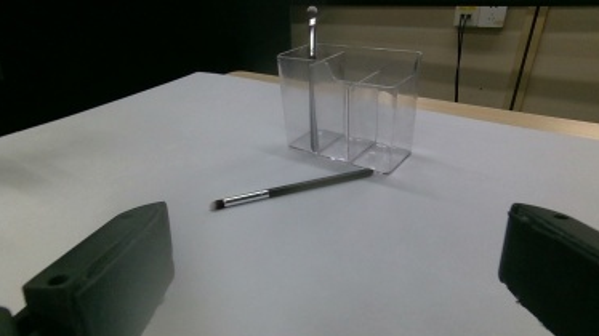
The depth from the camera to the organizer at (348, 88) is 307 mm.
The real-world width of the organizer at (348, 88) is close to 133 mm.
